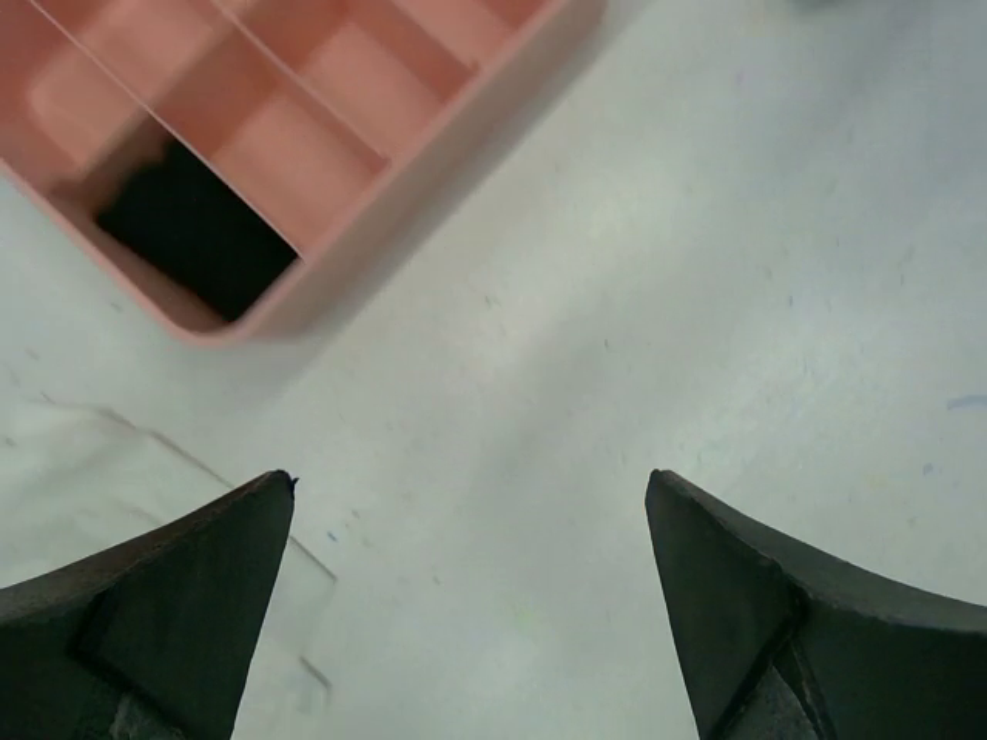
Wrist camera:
Input: Distance of the black fabric at [176, 215] from the gripper fingertips?
Output: 0.271 m
Input: Teleop check — nudging the hand 0.5 m forward, would it still be short of the pink tray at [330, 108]?
Output: No
Input: How far left/right must the TCP travel to sit in line with the pink tray?
Output: 0.083 m to the left
